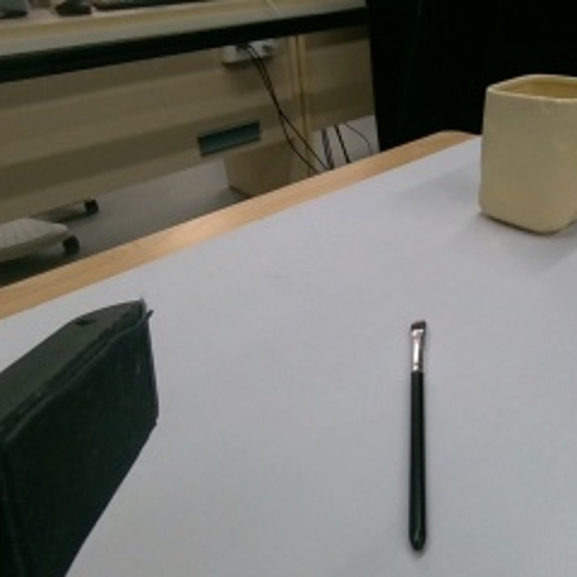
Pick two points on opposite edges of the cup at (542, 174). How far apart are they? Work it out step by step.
True size ≈ 13.8 cm
Edges: (536, 232), (553, 74)
Size in the image = √((553 - 536)² + (232 - 74)²) = 159 px
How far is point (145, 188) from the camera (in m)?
2.26
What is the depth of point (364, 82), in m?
1.78
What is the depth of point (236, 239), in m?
0.46
